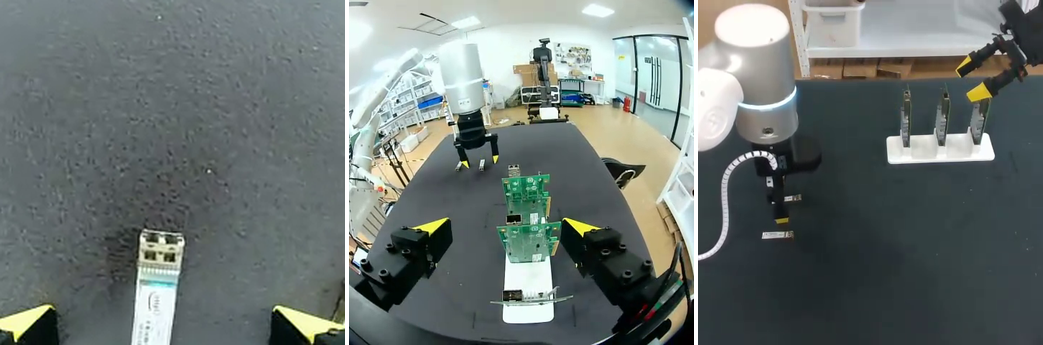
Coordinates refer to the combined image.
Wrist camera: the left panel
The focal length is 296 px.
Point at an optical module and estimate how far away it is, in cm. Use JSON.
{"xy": [156, 306], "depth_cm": 9.7}
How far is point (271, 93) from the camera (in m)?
0.100
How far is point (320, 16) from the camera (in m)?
0.097
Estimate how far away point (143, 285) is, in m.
0.096
